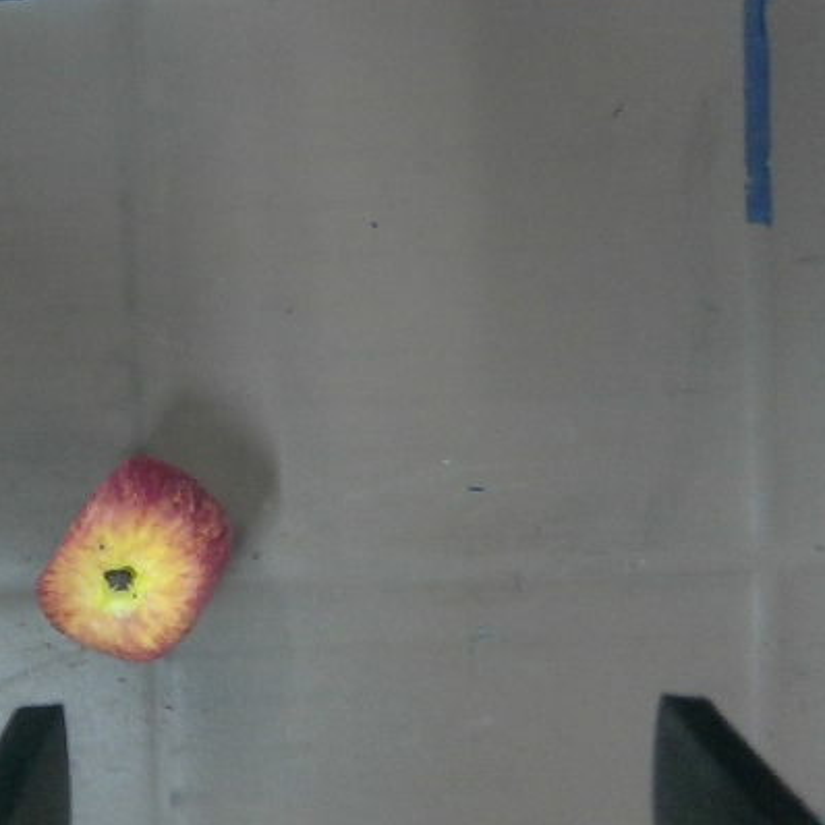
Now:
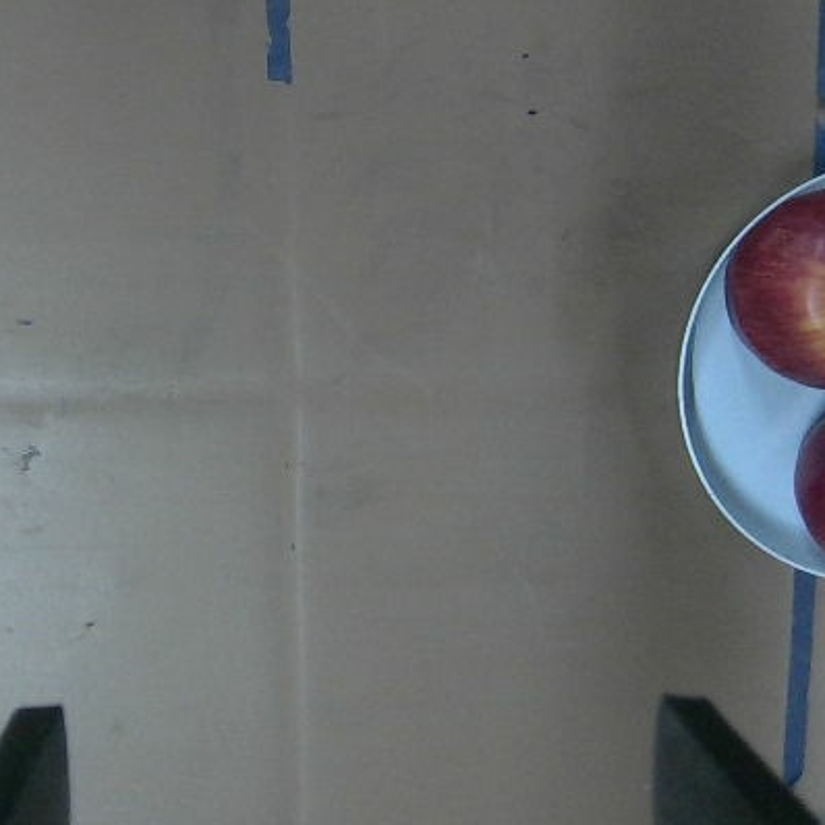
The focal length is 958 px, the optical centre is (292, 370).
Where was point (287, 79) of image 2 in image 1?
[767, 221]
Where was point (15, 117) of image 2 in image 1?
[471, 265]
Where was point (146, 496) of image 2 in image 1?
[609, 678]
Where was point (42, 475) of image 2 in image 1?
[493, 657]
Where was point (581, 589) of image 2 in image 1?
out of view
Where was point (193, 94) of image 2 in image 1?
[666, 237]
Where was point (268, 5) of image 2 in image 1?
[746, 141]
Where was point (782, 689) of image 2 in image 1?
out of view
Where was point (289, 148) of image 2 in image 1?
[769, 292]
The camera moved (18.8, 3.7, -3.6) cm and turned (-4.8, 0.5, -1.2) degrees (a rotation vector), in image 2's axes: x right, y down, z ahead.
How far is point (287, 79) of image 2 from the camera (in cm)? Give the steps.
Same point in image 1: (767, 221)
Lens distortion: small
With the camera's turn undone = (767, 221) rotated by (4.8, -0.5, 1.2) degrees = (768, 148)
Parallax in x = 768 − 287 = 481 px
Pixels from centre = 768 − 292 = 476 px
Depth = (focal length × move right − pixels from centre × move ahead) ÷ parallax = (958 × 18.8 − 476 × (-3.6)) ÷ 481 = (18010.4 − (-1713.6)) ÷ 481 = 19724 ÷ 481 = 41.0 cm
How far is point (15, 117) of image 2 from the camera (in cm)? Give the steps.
Same point in image 1: (471, 265)
Lens distortion: small
With the camera's turn undone = (471, 265) rotated by (4.8, -0.5, 1.2) degrees = (468, 187)
Parallax in x = 468 − 15 = 453 px
Pixels from centre = 468 − 292 = 176 px
Depth = (focal length × move right − pixels from centre × move ahead) ÷ parallax = (958 × 18.8 − 176 × (-3.6)) ÷ 453 = (18010.4 − (-633.6)) ÷ 453 = 18644 ÷ 453 = 41.2 cm
